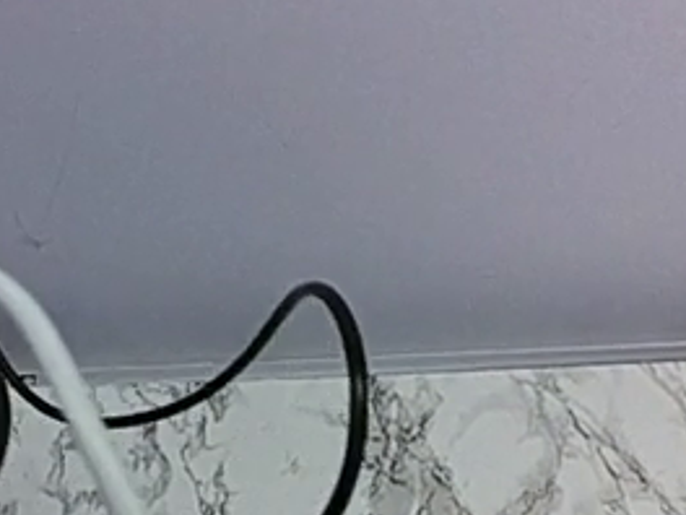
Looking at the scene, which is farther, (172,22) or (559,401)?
(559,401)

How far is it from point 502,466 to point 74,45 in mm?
412

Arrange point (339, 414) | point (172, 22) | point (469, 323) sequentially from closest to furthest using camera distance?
1. point (172, 22)
2. point (339, 414)
3. point (469, 323)

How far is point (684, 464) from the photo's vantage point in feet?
2.044

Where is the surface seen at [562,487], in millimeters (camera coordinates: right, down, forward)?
(155, 157, 598)

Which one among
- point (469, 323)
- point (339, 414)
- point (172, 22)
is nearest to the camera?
point (172, 22)

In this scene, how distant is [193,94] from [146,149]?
0.054 metres

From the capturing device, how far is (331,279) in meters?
0.710

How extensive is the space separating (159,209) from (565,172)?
1.026 ft

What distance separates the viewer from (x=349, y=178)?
26.13 inches

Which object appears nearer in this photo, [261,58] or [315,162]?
[261,58]

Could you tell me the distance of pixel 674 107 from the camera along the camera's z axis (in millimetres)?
669

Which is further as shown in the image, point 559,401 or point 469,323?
point 469,323

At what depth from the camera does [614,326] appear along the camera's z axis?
78.8 centimetres

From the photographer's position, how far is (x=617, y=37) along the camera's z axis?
0.627m

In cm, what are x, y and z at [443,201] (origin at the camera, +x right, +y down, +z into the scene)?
(7.7, -4.3, 68.7)

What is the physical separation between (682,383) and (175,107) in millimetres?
453

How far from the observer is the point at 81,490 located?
0.562 m

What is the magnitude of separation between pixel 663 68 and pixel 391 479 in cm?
36.8

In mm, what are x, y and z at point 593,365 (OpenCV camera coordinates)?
(211, 87, 729)

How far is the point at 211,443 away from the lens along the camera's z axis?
60.9cm

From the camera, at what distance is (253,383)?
0.660 m

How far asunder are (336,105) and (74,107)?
18.4cm
